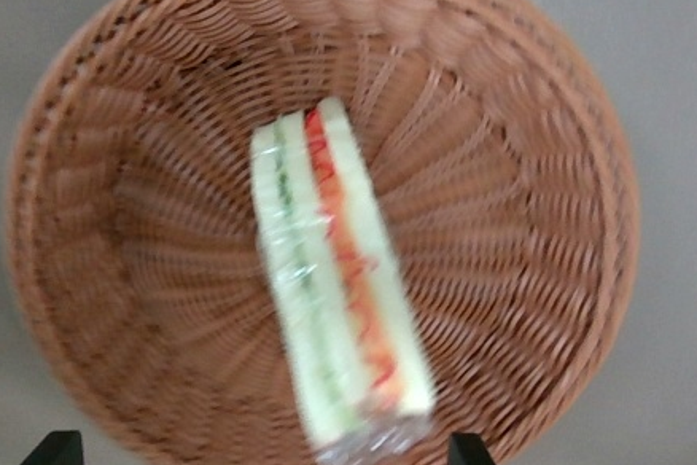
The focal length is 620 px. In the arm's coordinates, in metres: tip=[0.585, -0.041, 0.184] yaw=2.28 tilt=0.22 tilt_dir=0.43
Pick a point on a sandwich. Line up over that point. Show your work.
Sandwich: pixel (334, 284)
Going straight down, the gripper lands at: (297, 293)
Gap right in the image ≈ 0.015 m
Gap up in the image ≈ 0.003 m
Image right, in the arm's axes = (cos(yaw), sin(yaw)) = (cos(2.28), sin(2.28)) = (-0.651, 0.759)
Image up, in the arm's axes = (-sin(yaw), cos(yaw)) = (-0.759, -0.651)
Move = gap right × image right + gap up × image up = 0.015 × (-0.651, 0.759) + 0.003 × (-0.759, -0.651) = (-0.012, 0.009) m
Target = tip + move = (0.585, -0.041) + (-0.012, 0.009) = (0.573, -0.032) m
Distance to move = √((-0.012)² + 0.009²) = 0.015 m
Already lined up (within 0.02 m)? 0.015 < 0.02, so yes
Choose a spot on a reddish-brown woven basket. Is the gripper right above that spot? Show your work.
Reddish-brown woven basket: pixel (105, 332)
Going straight down, the gripper lands at: (297, 293)
Gap right in the image ≈ -0.109 m
Gap up in the image ≈ -0.055 m
Image right, in the arm's axes = (cos(yaw), sin(yaw)) = (cos(2.28), sin(2.28)) = (-0.651, 0.759)
Image up, in the arm's axes = (-sin(yaw), cos(yaw)) = (-0.759, -0.651)
Move = gap right × image right + gap up × image up = -0.109 × (-0.651, 0.759) + (-0.055) × (-0.759, -0.651) = (0.113, -0.047) m
Target = tip + move = (0.585, -0.041) + (0.113, -0.047) = (0.698, -0.088) m
Distance to move = √(0.113² + (-0.047)²) = 0.122 m
Lined up (within 0.02 m)? 0.122 ≥ 0.02, so no
